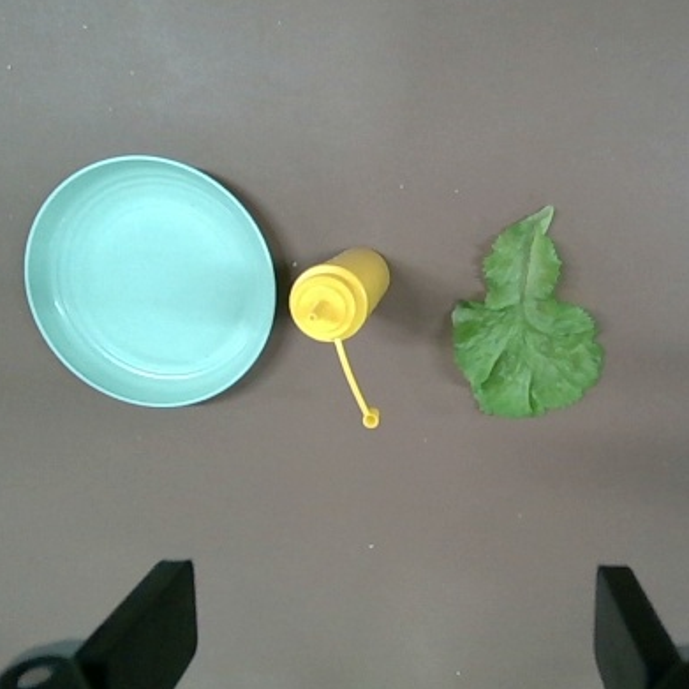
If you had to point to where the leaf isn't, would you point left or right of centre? left
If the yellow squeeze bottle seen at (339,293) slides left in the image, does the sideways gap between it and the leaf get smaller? no
